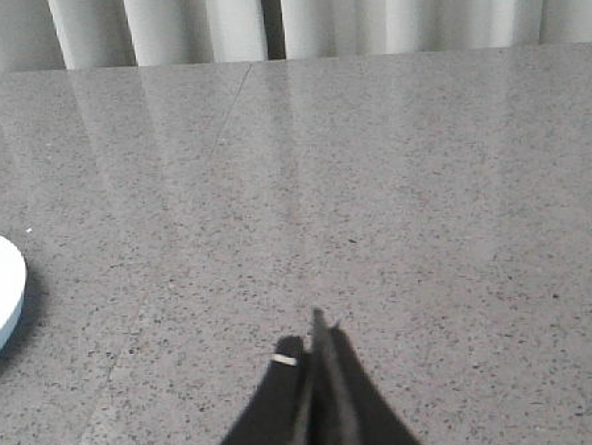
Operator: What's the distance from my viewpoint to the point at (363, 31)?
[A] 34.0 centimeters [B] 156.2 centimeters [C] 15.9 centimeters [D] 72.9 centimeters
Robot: D
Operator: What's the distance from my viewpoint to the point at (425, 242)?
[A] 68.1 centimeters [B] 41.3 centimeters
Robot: B
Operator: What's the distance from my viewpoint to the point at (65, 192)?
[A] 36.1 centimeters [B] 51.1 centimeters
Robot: B
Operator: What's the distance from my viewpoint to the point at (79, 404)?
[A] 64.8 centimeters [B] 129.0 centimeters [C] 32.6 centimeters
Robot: C
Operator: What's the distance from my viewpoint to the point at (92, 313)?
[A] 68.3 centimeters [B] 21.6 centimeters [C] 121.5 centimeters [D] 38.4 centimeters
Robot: D
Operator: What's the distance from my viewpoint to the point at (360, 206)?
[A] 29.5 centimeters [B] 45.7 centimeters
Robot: B
